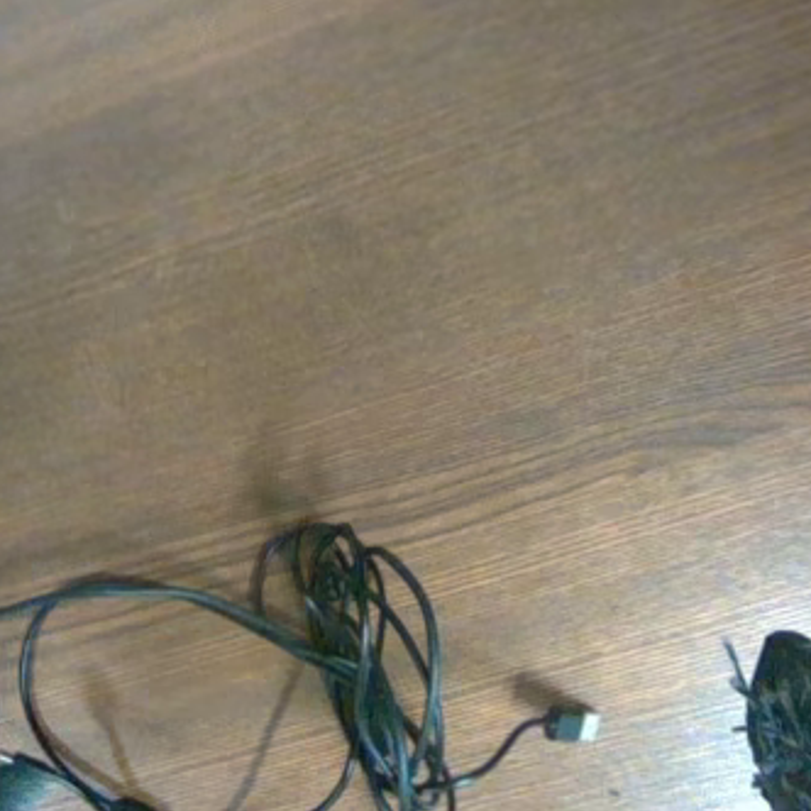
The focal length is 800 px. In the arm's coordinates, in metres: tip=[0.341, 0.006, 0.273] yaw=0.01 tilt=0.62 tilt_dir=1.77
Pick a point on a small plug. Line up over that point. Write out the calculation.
Small plug: at (570, 719)
Where the gripper would land: (461, 556)
Error right in the picture ≈ 0.047 m
Error up in the picture ≈ -0.069 m
Picture right, in the arm's axes = (cos(yaw), sin(yaw)) = (cos(0.01), sin(0.01)) = (1.000, 0.010)
Picture up, in the arm's axes = (-sin(yaw), cos(yaw)) = (-0.010, 1.000)
Move = error right · picture right + error up · picture up = 0.047 · (1.000, 0.010) + (-0.069) · (-0.010, 1.000) = (0.048, -0.069) m
Goal = tip + move = (0.341, 0.006) + (0.048, -0.069) = (0.389, -0.063) m
Distance to move = √(0.048² + (-0.069)²) = 0.084 m
Lined up to begin with (within 0.02 m)? 0.084 ≥ 0.02, so no
